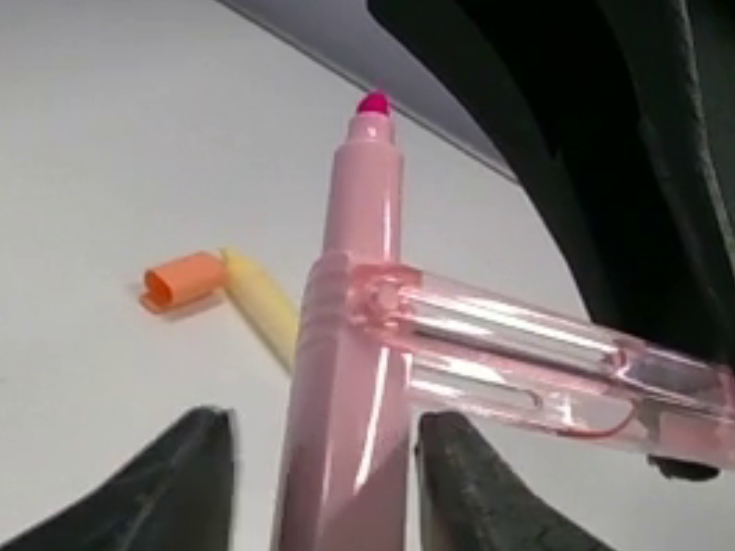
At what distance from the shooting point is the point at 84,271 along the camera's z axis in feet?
1.812

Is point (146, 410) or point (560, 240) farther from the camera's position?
point (146, 410)

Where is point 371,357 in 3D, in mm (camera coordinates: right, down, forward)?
(1, 10, 138)

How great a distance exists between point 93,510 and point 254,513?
367mm

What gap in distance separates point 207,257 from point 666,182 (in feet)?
1.351

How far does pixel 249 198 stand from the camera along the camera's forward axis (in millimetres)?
658

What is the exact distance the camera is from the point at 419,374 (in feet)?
0.461

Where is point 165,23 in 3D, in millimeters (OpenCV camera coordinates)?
(-149, -186, 810)

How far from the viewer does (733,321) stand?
0.541ft

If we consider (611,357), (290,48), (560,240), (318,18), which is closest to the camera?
(611,357)

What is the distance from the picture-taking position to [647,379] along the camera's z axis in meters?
0.156

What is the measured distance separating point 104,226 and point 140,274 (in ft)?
0.131

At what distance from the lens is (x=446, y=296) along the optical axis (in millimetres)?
145

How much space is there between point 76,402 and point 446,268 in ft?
0.881

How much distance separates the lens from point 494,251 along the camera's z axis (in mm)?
706

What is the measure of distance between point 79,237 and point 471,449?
479mm

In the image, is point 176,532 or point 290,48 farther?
point 290,48

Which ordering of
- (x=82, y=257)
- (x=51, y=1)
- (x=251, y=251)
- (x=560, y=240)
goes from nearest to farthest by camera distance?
1. (x=560, y=240)
2. (x=82, y=257)
3. (x=251, y=251)
4. (x=51, y=1)

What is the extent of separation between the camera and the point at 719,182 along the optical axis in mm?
172

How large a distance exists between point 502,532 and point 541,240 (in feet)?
2.137

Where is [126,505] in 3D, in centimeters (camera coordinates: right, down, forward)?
(-2.4, 2.2, 10.5)

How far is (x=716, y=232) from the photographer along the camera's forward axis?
16.8 cm
